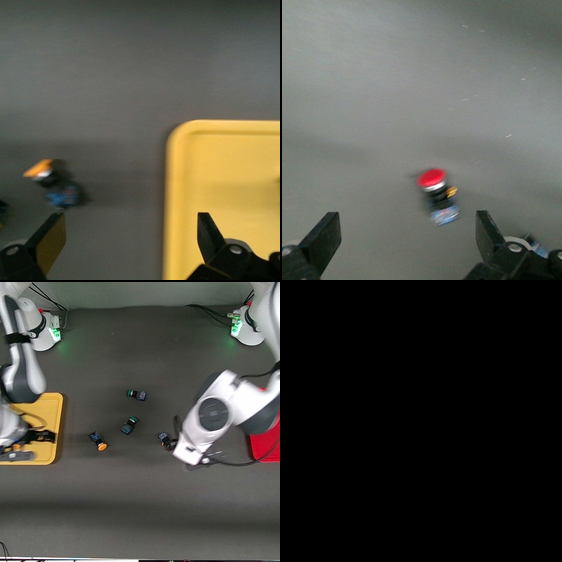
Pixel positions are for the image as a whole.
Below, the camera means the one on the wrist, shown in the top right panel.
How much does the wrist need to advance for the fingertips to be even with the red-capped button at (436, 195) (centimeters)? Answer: 17.2 cm
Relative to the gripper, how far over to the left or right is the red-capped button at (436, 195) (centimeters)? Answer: 2.9 cm right
